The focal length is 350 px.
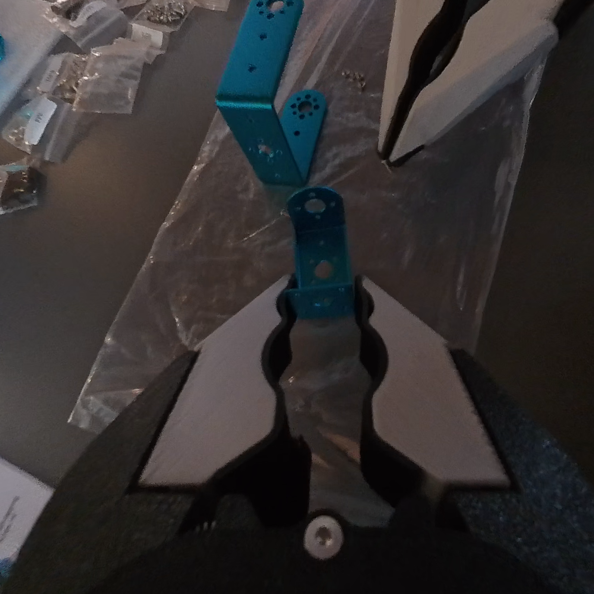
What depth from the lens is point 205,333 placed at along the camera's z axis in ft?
0.59

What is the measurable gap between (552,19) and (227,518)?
0.504ft

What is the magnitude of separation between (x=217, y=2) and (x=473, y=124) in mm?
199

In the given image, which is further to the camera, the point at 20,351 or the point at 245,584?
the point at 20,351

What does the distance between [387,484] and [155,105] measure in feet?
0.85

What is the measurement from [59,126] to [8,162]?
44 mm

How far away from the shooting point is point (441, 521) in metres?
0.06

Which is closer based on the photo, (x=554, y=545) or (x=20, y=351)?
(x=554, y=545)

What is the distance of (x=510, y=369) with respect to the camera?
0.14m

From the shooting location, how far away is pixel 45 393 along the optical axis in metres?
0.19

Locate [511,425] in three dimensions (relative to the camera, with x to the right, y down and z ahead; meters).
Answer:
(0.046, 0.027, 0.068)

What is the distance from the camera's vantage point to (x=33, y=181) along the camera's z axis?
0.24 metres

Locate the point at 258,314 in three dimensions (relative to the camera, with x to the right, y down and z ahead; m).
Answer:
(-0.011, 0.006, 0.110)

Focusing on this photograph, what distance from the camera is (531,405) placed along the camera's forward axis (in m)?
0.13

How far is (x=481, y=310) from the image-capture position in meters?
0.15

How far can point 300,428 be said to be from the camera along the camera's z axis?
0.498 feet
